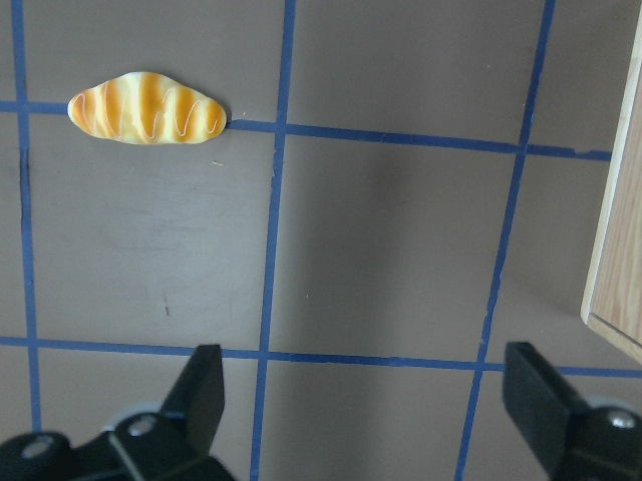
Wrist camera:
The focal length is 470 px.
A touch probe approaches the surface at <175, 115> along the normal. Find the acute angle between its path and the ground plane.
81°

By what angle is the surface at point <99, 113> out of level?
14°

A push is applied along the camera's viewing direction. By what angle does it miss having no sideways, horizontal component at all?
14°

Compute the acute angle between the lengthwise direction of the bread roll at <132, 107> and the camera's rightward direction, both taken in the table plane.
0°

